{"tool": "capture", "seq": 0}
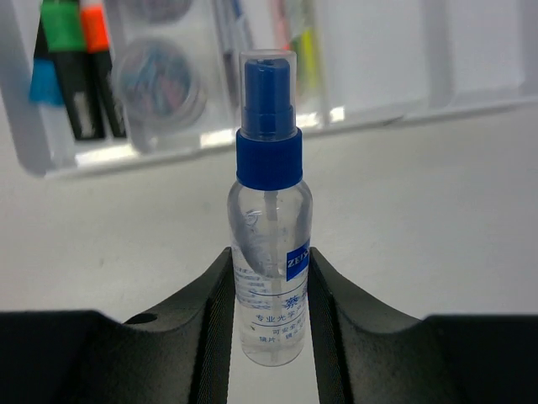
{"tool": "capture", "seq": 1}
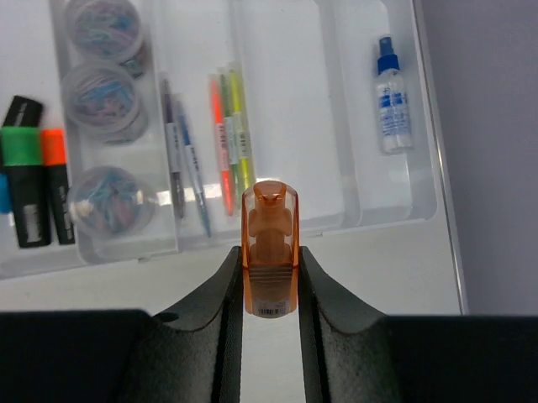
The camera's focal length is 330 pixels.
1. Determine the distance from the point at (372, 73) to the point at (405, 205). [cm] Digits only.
15.9
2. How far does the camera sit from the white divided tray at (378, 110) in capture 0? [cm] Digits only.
29.9
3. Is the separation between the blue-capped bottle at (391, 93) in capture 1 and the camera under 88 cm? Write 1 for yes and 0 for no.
1
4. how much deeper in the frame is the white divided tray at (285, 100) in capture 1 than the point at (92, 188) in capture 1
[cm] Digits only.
9.0
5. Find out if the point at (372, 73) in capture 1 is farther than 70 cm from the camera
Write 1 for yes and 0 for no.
0
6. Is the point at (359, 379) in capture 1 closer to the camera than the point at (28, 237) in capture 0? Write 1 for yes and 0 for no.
1
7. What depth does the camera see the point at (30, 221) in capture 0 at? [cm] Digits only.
29.9
